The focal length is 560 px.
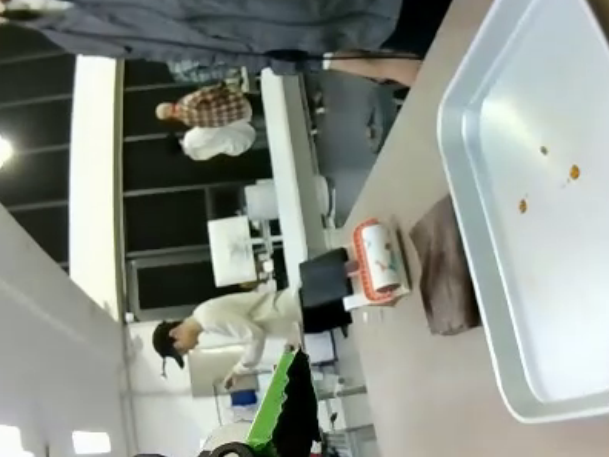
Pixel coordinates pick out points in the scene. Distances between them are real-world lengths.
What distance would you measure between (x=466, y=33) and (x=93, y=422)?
478.4 centimetres

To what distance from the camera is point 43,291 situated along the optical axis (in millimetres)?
3908

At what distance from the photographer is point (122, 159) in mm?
6310

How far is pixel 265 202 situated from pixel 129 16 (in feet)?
15.242

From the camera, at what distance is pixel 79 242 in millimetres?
5918

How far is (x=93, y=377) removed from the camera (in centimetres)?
470.5

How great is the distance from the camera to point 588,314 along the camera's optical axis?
40.7cm

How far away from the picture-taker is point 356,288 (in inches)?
35.12

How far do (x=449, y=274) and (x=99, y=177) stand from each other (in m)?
5.989

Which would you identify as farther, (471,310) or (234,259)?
(234,259)

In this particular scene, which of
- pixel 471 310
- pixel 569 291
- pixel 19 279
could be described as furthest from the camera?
pixel 19 279

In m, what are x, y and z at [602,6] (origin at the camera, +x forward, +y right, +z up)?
(0.337, 0.210, 0.156)

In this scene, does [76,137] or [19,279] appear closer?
[19,279]

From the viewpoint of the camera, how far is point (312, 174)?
2140mm

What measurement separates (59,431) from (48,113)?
3913 mm

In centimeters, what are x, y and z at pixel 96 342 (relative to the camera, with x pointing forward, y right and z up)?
(506.1, -199.5, -109.5)

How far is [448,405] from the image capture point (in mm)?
749
